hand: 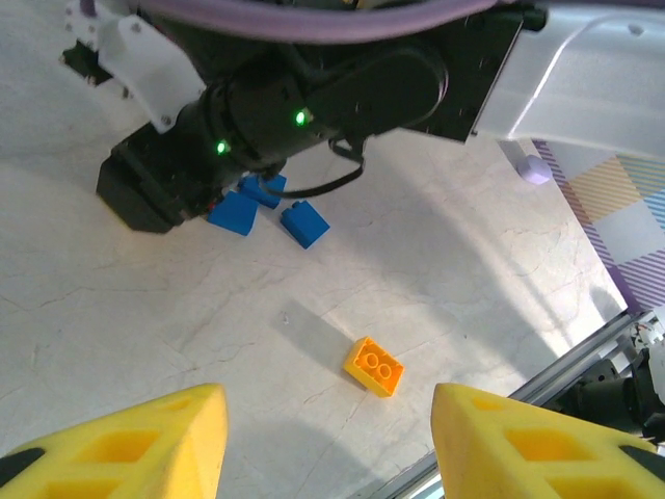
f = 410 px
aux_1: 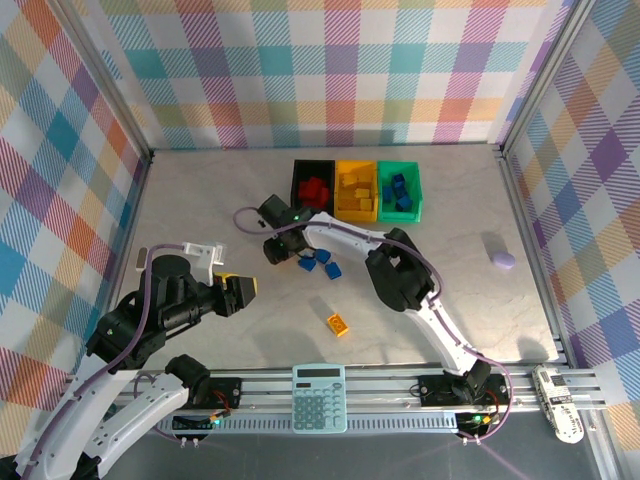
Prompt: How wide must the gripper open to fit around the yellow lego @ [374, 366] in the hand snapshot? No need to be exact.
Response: 5 cm

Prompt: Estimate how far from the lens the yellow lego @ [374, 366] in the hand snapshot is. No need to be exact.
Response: 37 cm

